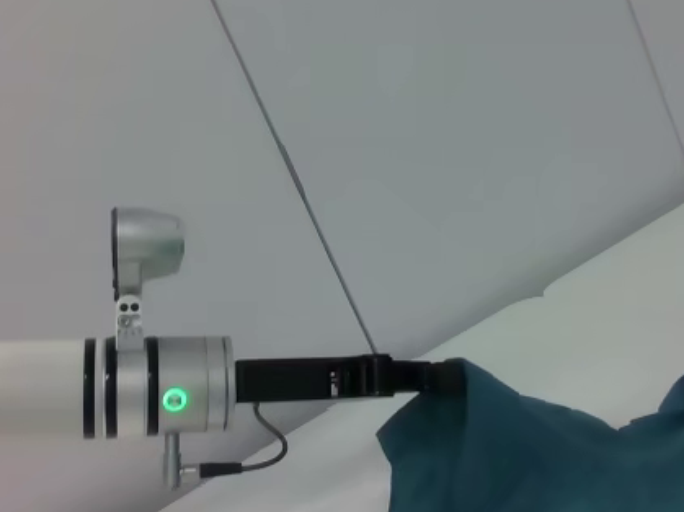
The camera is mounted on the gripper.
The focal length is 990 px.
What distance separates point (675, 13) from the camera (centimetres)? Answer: Roughly 97.0 centimetres.
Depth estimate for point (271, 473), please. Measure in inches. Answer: It's roughly 31.7 inches from the lens.
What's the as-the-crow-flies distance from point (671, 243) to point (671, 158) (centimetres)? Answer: I'd say 14.5 centimetres.
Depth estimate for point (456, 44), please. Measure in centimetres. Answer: Roughly 89.6 centimetres.
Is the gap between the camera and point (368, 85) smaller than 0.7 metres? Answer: No.
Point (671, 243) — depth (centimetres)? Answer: About 88.3 centimetres from the camera.
